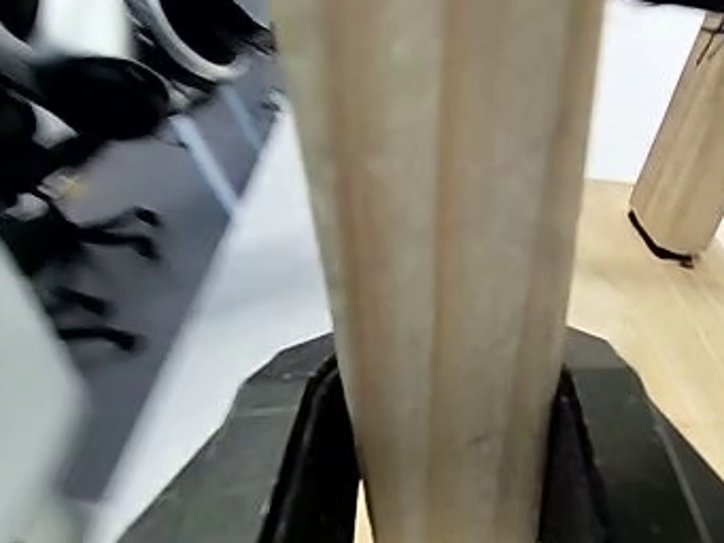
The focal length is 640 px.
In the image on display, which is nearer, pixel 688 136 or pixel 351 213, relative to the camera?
pixel 351 213

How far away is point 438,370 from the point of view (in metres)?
0.065

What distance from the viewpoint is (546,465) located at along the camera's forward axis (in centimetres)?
7.4

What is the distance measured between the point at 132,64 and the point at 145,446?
0.199 m

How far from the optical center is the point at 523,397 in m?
0.067

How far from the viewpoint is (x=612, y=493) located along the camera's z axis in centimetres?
5.7

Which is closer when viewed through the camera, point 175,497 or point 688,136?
point 175,497

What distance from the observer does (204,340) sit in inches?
14.89

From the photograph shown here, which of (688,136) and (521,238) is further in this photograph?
(688,136)

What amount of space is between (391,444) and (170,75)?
0.342m

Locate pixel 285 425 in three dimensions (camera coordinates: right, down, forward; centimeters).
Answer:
(-0.8, 1.6, 6.9)

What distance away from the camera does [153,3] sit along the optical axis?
0.361 metres

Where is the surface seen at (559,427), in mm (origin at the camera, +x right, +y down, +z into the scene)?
(22, 18, 70)

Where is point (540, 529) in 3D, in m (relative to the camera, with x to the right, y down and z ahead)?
(0.023, 0.034, 0.081)

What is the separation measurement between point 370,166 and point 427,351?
0.78 inches

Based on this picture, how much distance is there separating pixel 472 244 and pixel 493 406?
0.064ft

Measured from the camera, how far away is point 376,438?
0.236 feet

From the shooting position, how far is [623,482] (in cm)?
5.8

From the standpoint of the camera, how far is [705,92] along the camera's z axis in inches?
9.55
